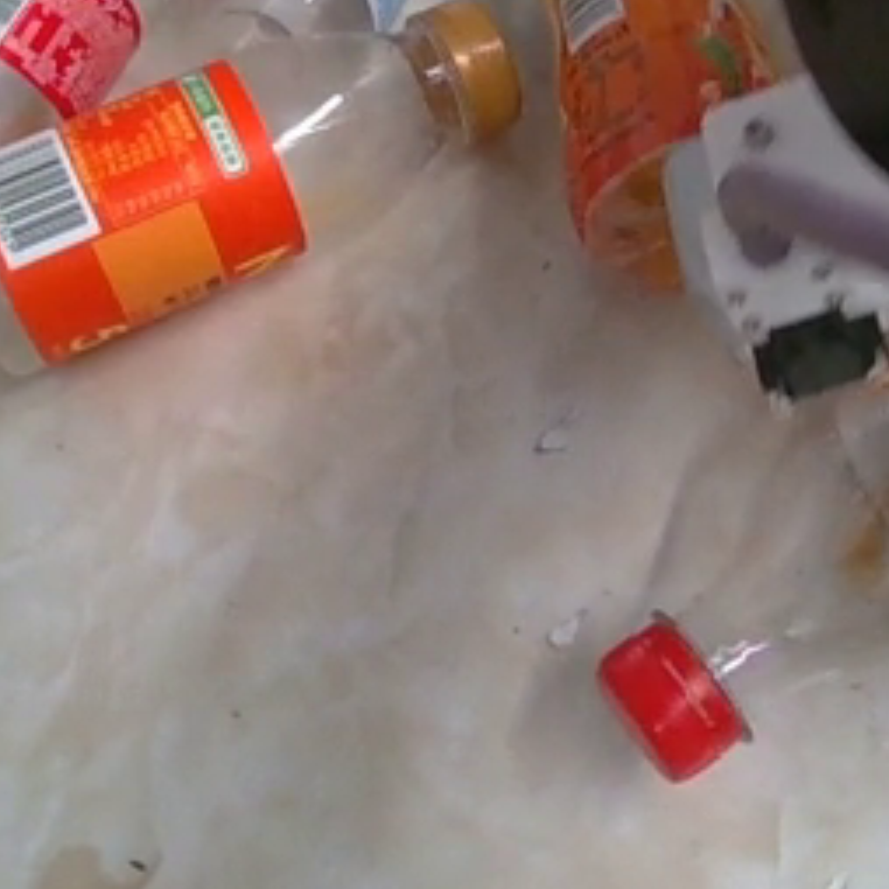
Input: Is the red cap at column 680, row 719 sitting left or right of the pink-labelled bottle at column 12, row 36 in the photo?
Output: right
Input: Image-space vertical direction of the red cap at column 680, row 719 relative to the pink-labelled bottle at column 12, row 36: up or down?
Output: down
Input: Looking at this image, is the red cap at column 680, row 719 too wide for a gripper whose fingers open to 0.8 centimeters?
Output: yes
